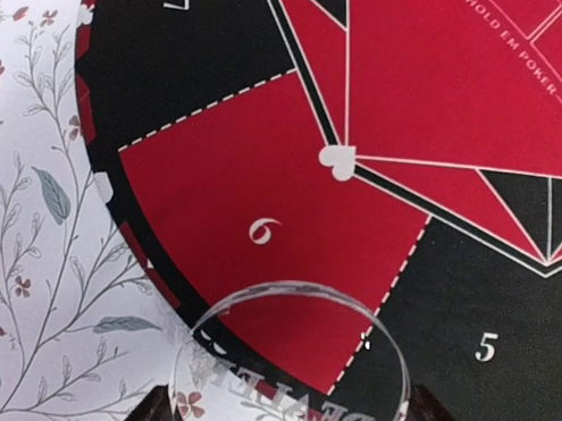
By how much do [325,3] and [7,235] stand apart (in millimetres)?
198

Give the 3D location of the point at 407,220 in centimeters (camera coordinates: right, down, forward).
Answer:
(5.3, 0.4, 15.8)

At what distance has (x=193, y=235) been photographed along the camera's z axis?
0.531 ft

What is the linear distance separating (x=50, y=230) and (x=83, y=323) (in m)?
0.048

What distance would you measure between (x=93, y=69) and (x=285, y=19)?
0.097 m

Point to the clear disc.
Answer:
(291,386)

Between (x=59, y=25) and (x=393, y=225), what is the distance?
0.202 metres

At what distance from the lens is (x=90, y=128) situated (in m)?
0.166

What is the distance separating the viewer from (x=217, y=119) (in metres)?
0.164

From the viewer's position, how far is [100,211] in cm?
16.7

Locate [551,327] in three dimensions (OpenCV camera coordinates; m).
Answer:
(0.132, 0.057, 0.152)

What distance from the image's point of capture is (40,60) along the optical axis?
6.80 inches

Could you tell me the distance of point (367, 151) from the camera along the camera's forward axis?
0.160m

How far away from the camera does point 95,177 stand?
0.543 ft

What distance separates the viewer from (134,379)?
0.530 ft
